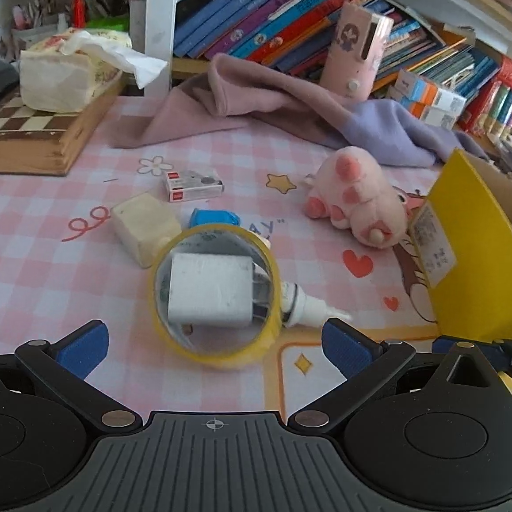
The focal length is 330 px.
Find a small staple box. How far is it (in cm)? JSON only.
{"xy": [192, 184], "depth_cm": 31.7}
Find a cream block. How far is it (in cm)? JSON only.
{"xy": [143, 229], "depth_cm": 25.2}
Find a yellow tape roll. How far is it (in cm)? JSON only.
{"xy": [275, 286], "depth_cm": 18.6}
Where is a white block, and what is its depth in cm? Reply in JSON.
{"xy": [210, 291], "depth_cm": 19.5}
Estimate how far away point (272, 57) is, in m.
0.486
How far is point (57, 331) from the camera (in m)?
0.216
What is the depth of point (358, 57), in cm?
40.1
